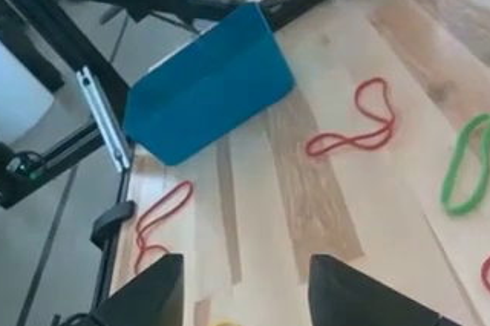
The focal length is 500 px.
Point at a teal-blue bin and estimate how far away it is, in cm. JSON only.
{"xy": [224, 77], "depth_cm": 49.2}
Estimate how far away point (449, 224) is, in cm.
29.2
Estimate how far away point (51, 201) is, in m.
3.04
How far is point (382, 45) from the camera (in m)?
0.47
